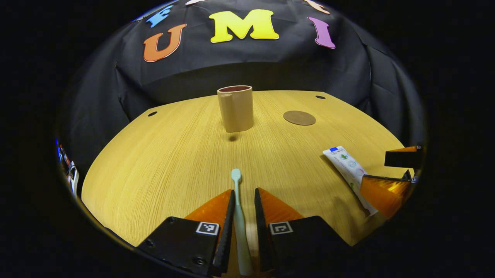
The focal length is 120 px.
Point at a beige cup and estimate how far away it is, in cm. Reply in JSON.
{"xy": [236, 108], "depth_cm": 21.5}
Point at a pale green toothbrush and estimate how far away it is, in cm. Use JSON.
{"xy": [238, 200], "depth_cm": 12.5}
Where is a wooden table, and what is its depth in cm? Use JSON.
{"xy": [162, 162], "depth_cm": 18.0}
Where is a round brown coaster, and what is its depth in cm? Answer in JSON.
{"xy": [299, 117], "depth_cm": 28.6}
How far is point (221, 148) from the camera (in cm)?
21.0
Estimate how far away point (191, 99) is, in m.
0.51
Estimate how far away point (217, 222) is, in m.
0.07
